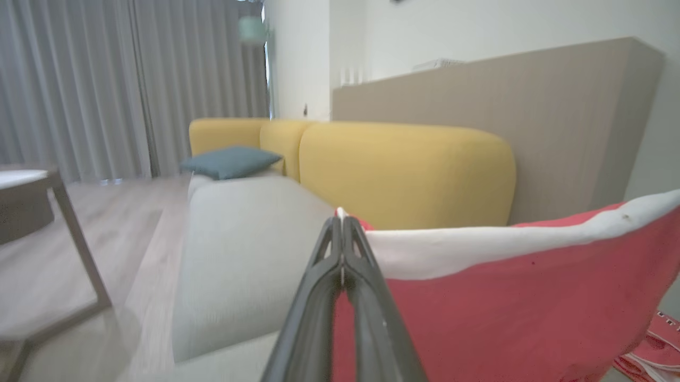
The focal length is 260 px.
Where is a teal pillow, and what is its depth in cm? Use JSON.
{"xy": [235, 162], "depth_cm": 155.1}
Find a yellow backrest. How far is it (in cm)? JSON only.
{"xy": [411, 175], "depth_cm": 70.9}
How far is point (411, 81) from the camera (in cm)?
110.3
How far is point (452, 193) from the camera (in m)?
0.634
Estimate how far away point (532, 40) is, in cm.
88.8
